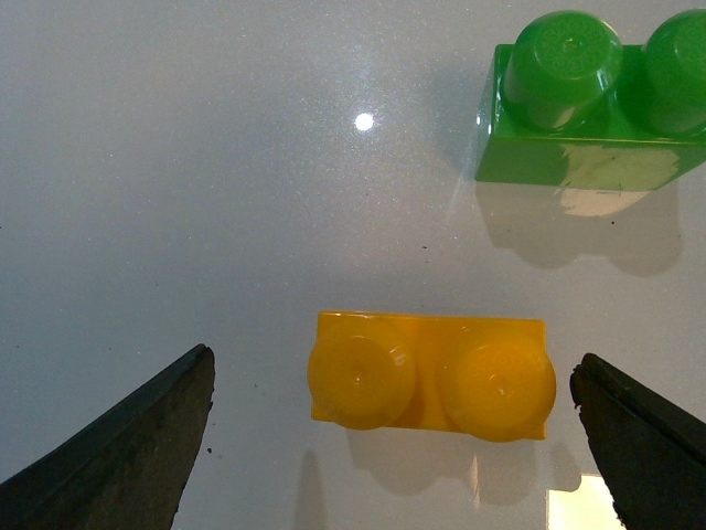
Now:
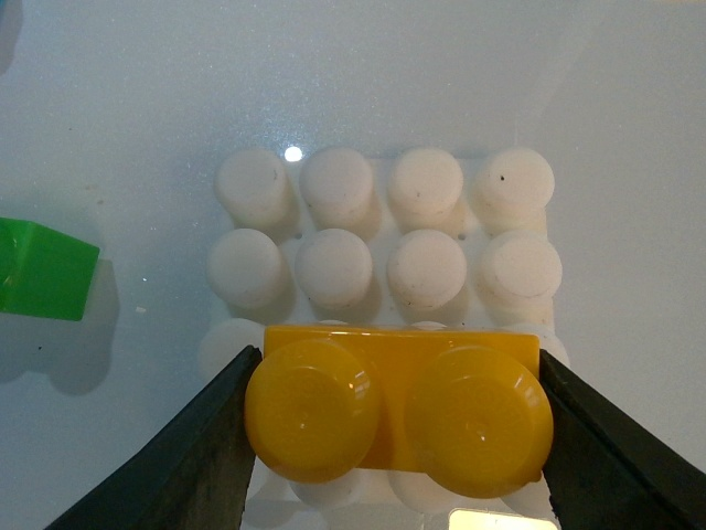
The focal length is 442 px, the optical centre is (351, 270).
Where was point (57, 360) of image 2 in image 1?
[630, 241]
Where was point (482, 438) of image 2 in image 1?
moved
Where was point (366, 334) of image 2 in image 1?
moved
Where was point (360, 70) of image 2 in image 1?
out of view
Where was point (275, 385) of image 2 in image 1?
moved
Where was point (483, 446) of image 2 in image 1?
moved
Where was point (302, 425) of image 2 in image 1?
moved
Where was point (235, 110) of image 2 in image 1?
out of view
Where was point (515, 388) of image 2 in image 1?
moved
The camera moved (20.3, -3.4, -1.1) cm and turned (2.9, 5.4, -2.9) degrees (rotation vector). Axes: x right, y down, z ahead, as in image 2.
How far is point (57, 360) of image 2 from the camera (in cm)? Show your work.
Match in image 1: (630, 241)
Lens distortion: small
With the camera's turn undone = (630, 241) rotated by (-2.9, -5.4, 2.9) degrees = (575, 277)
Shift in x = 575 - 57 = 518 px
Pixels from centre = 575 - 351 = 224 px
Depth = (focal length * move right - pixels from centre * move ahead) / shift = (442 * 20.3 - 224 * (-1.1)) / 518 = (8972.6 - (-246.4)) / 518 = 9219 / 518 = 17.8 cm
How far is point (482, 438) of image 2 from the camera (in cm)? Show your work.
Match in image 1: it moved, so can't triangulate
Estimated depth: about 7.5 cm
